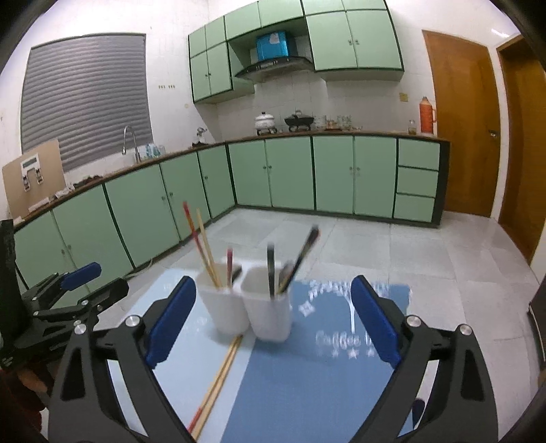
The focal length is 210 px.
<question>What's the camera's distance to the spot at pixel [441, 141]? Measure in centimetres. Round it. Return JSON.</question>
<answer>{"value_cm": 115}</answer>
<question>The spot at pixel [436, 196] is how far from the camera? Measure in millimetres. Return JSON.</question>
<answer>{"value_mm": 1343}</answer>
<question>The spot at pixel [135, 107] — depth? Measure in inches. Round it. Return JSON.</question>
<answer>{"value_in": 61}</answer>
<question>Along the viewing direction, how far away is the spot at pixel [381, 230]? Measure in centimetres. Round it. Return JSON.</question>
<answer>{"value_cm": 160}</answer>
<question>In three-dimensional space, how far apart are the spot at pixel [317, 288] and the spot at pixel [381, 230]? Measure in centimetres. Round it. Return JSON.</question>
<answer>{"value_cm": 142}</answer>
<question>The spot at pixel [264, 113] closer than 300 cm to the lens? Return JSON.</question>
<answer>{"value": true}</answer>
